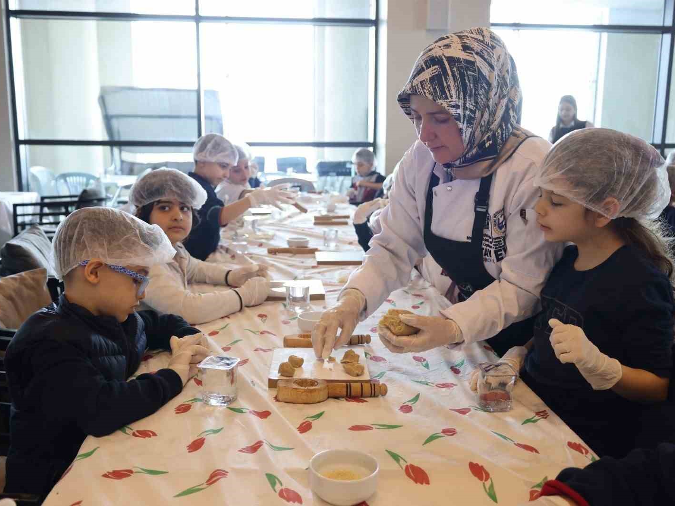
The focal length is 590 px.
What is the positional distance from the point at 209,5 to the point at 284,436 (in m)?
6.73

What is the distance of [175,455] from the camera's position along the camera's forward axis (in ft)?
3.44

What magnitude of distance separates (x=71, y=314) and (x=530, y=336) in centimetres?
117

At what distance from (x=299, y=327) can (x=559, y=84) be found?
7036 mm

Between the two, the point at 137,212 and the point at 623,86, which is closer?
the point at 137,212

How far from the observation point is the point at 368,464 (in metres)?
0.97

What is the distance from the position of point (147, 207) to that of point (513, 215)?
4.28ft

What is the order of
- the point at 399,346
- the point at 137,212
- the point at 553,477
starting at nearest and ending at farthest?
the point at 553,477 → the point at 399,346 → the point at 137,212

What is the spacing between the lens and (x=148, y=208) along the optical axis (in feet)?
6.99

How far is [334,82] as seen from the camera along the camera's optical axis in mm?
7391

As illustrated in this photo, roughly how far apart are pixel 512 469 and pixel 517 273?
1.85ft

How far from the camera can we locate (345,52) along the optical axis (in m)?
7.30

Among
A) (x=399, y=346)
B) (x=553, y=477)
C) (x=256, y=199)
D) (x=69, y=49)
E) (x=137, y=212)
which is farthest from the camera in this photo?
(x=69, y=49)

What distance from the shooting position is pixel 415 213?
1.75 metres

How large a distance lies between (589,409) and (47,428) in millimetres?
1188

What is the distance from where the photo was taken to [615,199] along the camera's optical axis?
1332 millimetres

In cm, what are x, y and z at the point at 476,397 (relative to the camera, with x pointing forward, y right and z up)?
(129, 30, -31)

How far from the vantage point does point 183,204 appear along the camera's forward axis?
2.16 meters

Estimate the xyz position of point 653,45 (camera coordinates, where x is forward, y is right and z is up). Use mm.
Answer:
(7530, 4018, 2636)

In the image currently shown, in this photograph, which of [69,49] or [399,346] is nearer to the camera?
[399,346]

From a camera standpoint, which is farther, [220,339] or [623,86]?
[623,86]

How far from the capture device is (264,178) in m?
7.12

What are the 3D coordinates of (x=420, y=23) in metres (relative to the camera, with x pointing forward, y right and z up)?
(6.66, 0.94, 2.58)
